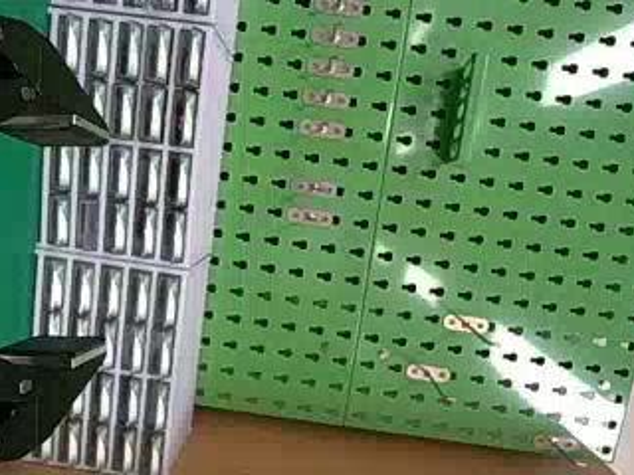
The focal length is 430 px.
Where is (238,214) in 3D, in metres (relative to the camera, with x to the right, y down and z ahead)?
(-0.137, -0.040, 0.741)

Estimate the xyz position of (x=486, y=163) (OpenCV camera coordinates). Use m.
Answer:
(0.284, -0.125, 0.738)

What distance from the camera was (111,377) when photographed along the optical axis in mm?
603

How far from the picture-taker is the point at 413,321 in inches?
30.22

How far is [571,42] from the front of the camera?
0.717m

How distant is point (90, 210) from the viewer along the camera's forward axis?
582 millimetres

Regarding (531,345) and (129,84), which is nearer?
(129,84)

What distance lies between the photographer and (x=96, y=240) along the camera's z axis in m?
0.588

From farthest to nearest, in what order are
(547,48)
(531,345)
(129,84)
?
(531,345), (547,48), (129,84)

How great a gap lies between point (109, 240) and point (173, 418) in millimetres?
282

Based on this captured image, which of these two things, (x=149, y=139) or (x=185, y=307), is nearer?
(x=149, y=139)

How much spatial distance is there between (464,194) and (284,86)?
0.356 meters

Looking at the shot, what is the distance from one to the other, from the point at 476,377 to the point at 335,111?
20.95 inches

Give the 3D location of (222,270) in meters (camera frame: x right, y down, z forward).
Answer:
(-0.168, 0.058, 0.752)

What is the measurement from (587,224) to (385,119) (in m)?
0.389

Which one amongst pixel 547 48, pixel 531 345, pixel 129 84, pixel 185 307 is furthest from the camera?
pixel 531 345

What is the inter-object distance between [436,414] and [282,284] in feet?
1.217

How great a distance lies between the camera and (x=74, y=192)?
0.576 m

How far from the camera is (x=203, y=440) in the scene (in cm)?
73.1

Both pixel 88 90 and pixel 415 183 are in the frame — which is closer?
pixel 88 90

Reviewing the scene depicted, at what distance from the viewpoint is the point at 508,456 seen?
0.820 m

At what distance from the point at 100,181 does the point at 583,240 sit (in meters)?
0.782

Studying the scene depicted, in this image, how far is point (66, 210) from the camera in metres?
0.580
